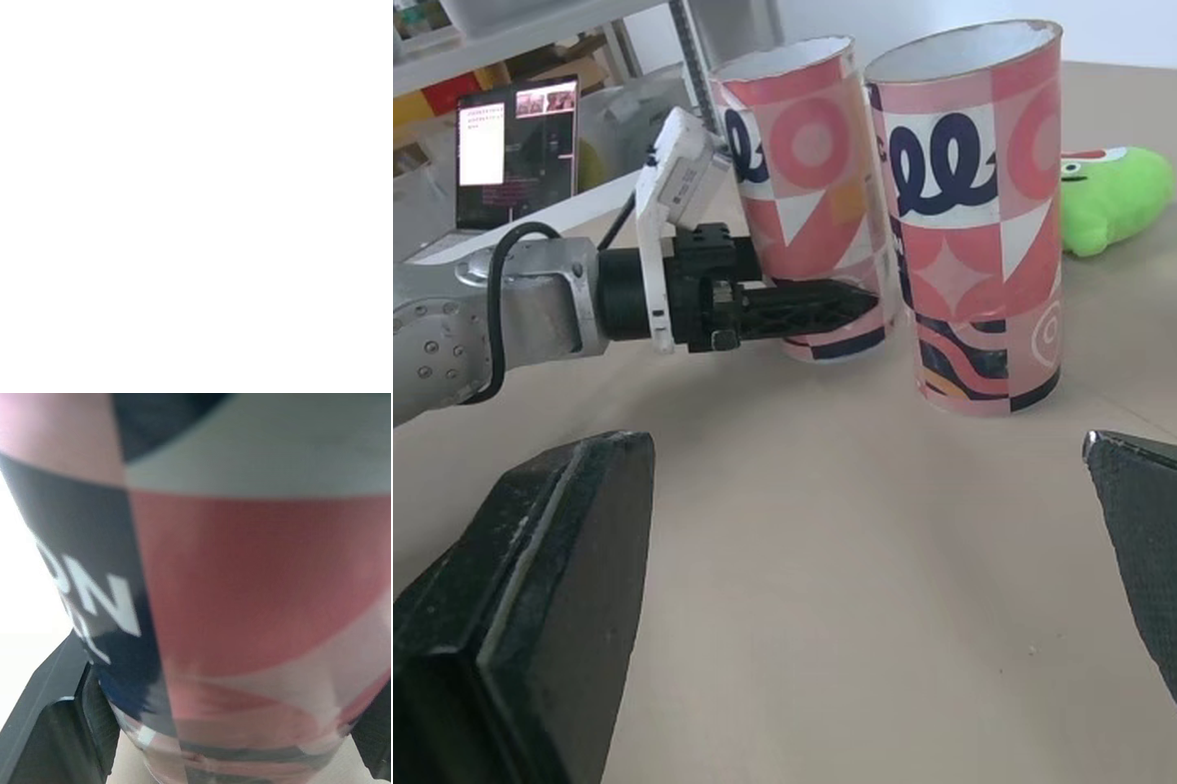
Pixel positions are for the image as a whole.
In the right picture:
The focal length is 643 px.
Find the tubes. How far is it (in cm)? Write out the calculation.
Location: (980, 213)
Endpoints: (892, 218), (1058, 218)
Span in the image = 1058 - 892 = 166 px
Real span ≈ 6.3 cm
Depth = focal length × real span / span in the image = 643 × 6.3 / 166 = 24.4 cm
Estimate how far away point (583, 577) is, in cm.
6.7
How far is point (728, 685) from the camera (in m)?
0.215
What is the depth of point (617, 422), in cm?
35.8
